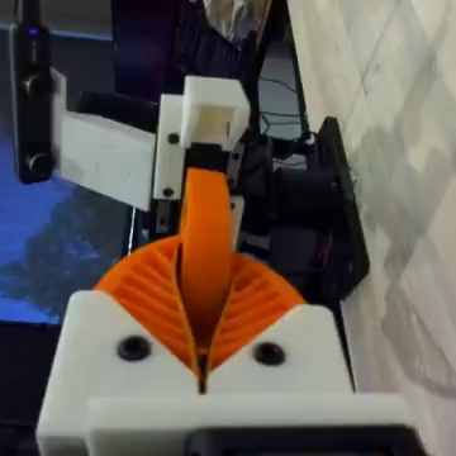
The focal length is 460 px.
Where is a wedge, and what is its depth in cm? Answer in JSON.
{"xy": [207, 234], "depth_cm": 17.2}
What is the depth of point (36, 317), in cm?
227.2
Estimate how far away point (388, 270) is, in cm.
37.8
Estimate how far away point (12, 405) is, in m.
1.76
